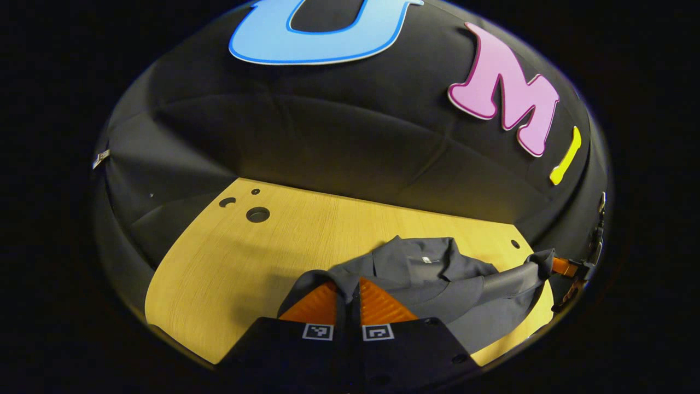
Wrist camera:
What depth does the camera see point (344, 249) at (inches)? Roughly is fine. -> 13 inches
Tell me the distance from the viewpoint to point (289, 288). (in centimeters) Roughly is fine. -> 23 centimeters
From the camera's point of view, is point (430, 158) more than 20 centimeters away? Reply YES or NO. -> YES
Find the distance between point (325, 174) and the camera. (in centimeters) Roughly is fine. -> 38 centimeters
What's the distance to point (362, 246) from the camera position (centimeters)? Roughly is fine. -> 34 centimeters
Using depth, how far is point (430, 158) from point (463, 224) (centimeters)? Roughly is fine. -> 30 centimeters
